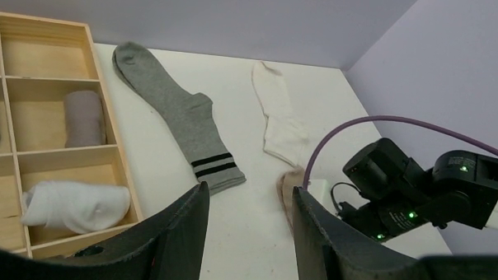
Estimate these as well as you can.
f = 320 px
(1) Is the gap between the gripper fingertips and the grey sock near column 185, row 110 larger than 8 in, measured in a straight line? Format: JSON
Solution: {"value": true}
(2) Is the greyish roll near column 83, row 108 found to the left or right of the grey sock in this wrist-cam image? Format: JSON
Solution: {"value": "left"}
